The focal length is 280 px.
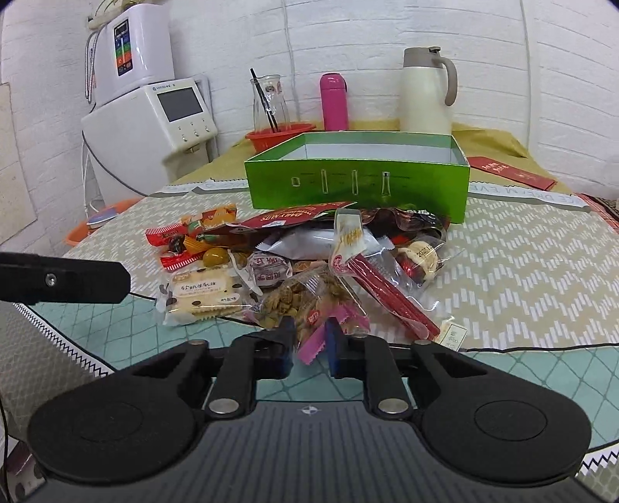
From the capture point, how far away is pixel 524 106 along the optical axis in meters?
0.540

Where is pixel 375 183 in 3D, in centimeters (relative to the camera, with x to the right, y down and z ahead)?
(7.2, -7.6, 31.0)

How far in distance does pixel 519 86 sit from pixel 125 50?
1094 mm

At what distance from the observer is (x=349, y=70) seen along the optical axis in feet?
2.147

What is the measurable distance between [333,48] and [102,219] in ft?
2.603

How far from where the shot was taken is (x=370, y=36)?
0.585m

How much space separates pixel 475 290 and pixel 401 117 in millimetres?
551

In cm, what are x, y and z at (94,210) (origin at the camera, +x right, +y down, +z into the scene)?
(-80.6, -15.3, 84.5)

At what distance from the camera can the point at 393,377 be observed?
0.066m

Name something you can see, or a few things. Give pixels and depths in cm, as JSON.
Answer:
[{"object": "green box", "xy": [356, 182], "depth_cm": 31.8}]

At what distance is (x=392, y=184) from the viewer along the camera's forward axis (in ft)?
0.996

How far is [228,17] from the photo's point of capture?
2.079 ft

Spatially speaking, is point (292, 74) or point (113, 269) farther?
point (292, 74)

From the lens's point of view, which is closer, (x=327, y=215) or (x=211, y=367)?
(x=211, y=367)

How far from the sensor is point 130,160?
72.1cm

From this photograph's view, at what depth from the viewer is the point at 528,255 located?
23.0 centimetres

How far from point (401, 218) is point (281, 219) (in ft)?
0.345

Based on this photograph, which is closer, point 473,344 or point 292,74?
point 473,344
